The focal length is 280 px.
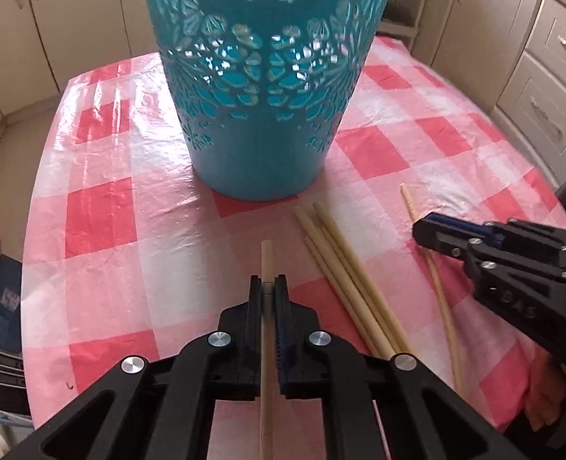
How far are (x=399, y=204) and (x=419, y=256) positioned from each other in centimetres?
4.3

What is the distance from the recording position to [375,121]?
24.6cm

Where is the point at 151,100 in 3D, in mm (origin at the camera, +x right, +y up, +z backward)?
(-126, 124, -226)

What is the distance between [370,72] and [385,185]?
0.192 metres

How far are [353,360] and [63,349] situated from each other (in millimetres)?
151

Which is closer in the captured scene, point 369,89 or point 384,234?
point 384,234

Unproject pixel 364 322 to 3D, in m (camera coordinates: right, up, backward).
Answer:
(0.046, -0.052, -0.146)

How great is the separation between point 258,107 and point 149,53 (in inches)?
43.00

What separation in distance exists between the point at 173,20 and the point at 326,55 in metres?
0.063

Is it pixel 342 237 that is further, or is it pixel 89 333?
pixel 342 237

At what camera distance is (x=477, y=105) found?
0.707 m

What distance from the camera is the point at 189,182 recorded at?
183mm

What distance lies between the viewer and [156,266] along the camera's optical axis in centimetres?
14.9

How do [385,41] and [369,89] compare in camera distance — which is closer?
[369,89]

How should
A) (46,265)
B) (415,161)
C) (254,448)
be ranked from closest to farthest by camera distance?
(254,448) → (46,265) → (415,161)

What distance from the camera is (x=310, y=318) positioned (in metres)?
0.094

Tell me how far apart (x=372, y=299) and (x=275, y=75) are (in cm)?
12.9

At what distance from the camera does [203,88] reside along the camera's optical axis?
0.106m

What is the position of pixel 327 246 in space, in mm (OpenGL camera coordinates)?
(27, -10, -171)

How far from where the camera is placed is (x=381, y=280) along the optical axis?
0.162 m

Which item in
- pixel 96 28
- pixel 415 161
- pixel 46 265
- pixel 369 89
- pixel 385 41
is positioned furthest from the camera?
pixel 96 28

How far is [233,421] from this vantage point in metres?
0.112

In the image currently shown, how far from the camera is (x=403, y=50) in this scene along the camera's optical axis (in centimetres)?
37.0
